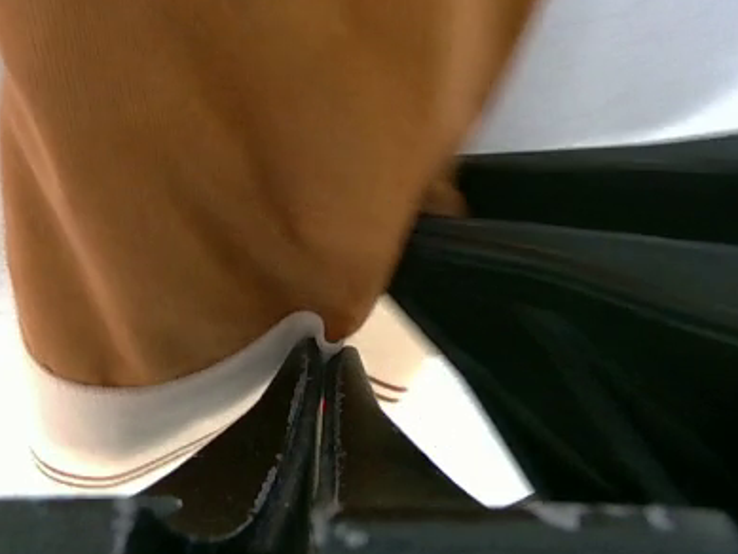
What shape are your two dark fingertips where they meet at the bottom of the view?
Tapered, narrowing upward
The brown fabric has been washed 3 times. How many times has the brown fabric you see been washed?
The brown fabric has been washed 3 times.
If you measured from the camera, would the spot at pixel x=704, y=401 or the spot at pixel x=336, y=251 be closer?
spot at pixel x=704, y=401
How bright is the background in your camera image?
It is very bright, with some white areas washed out.
Which is the more distant of the spot located at x=249, y=93 and the spot at pixel x=279, y=517?
spot located at x=249, y=93
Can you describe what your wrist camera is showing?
Dark gripper fingers are pinching the pale, striped edge of a brown piece of fabric, with a large black object on the right and a bright white background.
